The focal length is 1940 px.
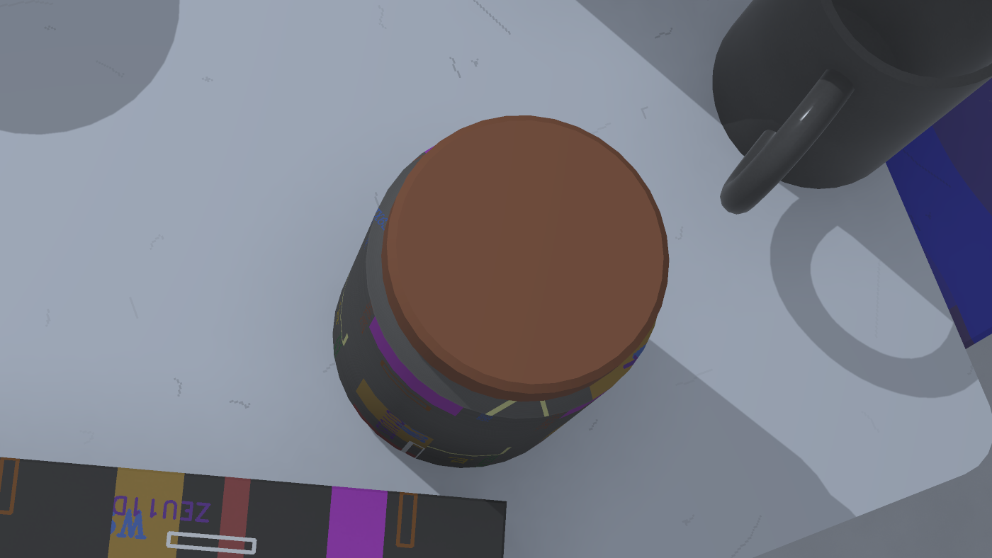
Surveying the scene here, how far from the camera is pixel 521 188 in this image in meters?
0.48

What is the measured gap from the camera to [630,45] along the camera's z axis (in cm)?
61.9

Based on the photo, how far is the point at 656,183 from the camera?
60.9cm

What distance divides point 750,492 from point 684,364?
1.72 inches

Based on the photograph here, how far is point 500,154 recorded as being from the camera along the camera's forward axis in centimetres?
48.2

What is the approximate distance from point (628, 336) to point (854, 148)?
0.14 m

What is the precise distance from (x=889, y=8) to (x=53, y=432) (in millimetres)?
290

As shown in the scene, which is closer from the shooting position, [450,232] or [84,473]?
[450,232]

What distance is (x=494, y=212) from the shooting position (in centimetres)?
47.8

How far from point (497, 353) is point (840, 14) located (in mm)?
221

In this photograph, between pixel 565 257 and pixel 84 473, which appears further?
pixel 84 473

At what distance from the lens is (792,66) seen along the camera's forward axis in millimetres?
556

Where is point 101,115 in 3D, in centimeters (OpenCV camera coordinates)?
(-11.9, -4.9, 58.3)

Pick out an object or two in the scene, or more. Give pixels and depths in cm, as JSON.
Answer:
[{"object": "mug", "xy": [840, 86], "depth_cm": 53.4}]

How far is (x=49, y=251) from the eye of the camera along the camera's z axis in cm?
57.0

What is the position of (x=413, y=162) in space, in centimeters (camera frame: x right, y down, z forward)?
(-2.1, -3.0, 49.8)

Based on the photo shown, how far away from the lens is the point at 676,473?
588 millimetres

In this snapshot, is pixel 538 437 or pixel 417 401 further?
pixel 538 437
